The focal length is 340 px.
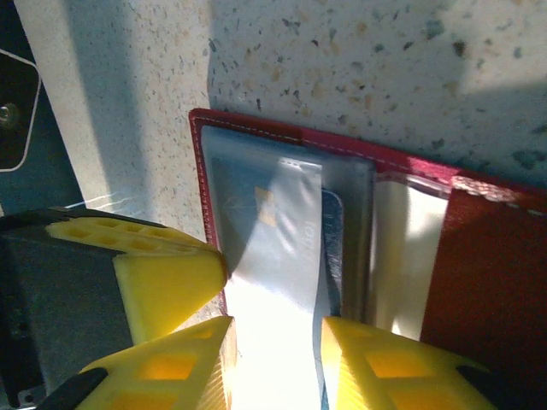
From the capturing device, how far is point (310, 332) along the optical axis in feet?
0.34

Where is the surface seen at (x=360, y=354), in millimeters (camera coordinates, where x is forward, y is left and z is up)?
(68, -17, -30)

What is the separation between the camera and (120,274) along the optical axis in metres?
0.10

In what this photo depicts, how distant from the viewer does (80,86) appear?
0.980 ft

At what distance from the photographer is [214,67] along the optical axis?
0.379 feet

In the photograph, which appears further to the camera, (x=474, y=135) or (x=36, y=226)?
(x=36, y=226)

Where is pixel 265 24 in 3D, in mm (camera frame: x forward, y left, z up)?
(89, 3, 49)

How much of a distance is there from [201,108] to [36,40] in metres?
0.44

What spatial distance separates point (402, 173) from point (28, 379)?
138mm

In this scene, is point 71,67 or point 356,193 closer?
point 356,193

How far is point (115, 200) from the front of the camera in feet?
1.13

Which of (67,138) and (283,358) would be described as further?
(67,138)

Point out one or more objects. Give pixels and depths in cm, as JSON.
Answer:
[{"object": "blue card", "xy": [332, 231], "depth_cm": 8.0}, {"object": "pale glossy sleeve", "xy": [273, 256], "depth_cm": 10.3}]

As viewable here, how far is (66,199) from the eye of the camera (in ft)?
2.00

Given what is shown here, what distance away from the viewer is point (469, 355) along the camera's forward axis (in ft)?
0.22

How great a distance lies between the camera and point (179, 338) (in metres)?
0.07

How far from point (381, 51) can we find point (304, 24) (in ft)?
0.07

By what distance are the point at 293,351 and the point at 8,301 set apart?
0.10m
